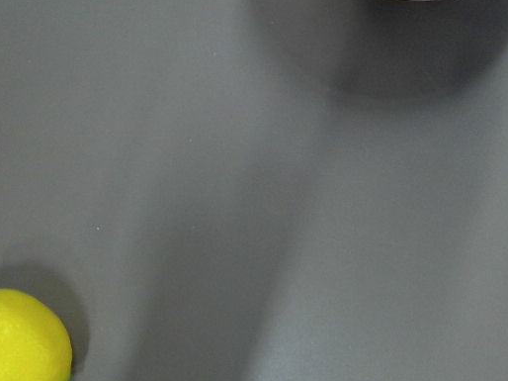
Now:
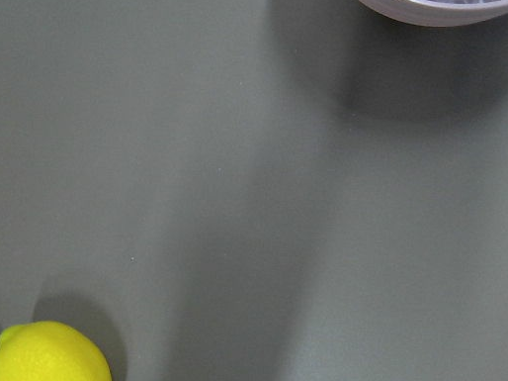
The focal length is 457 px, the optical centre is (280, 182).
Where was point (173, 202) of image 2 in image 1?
[141, 172]
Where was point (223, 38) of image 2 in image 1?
[199, 6]
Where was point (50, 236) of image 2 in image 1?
[14, 203]
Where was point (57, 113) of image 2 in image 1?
[25, 77]
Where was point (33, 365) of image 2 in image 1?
out of view
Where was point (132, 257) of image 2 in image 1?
[98, 228]
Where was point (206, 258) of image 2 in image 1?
[173, 231]
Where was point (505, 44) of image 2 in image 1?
[483, 23]
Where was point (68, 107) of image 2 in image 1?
[36, 72]
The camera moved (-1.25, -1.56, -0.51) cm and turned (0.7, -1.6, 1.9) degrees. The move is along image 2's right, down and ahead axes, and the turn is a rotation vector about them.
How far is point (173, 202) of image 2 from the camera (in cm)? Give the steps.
Match in image 1: (141, 172)
Lens distortion: small
With the camera's turn undone = (141, 172) rotated by (-0.7, 1.6, -1.9) degrees = (155, 182)
Parallax in y = 182 - 202 = -20 px
Pixels from centre = 182 - 182 = 0 px
Depth = (focal length × move down - pixels from centre × move ahead) / parallax = (457 × (-1.56) - 0 × (-0.51)) / (-20) = (-712.92 - 0) / (-20) = -712.92 / (-20) = 35.6 cm
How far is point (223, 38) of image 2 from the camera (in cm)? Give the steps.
Match in image 1: (199, 6)
Lens distortion: small
With the camera's turn undone = (199, 6) rotated by (-0.7, 1.6, -1.9) degrees = (207, 16)
Parallax in y = 16 - 38 = -22 px
Pixels from centre = 16 - 182 = -166 px
Depth = (focal length × move down - pixels from centre × move ahead) / parallax = (457 × (-1.56) - (-166) × (-0.51)) / (-22) = (-712.92 - 84.66) / (-22) = -797.58 / (-22) = 36.3 cm
